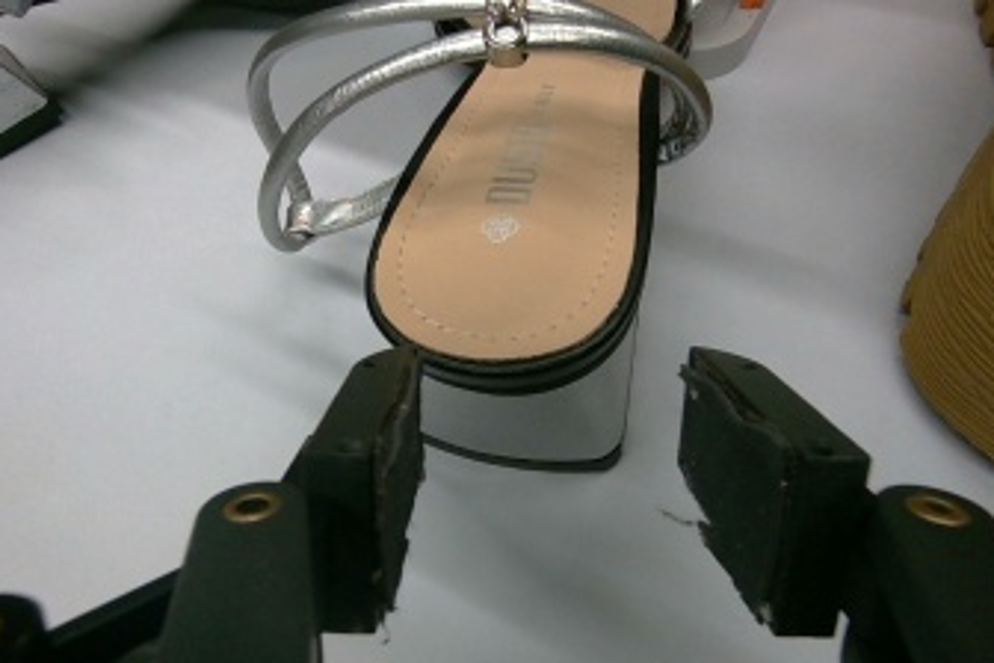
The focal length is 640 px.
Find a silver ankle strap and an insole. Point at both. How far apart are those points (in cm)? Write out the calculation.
Silver ankle strap: pixel (486, 45), depth ~ 12.2 cm
Insole: pixel (507, 247), depth ~ 12.5 cm
Difference in the image plane ~ 3.8 cm
Depth difference = 12.5 - 12.2 = 0.3 cm
Total distance = sqrt(difference in the image plane**2 + depth difference**2) = sqrt(3.8**2 + 0.3**2) = 3.8 cm
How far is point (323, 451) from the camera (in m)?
0.069
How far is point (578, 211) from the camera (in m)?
0.129
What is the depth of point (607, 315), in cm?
11.4
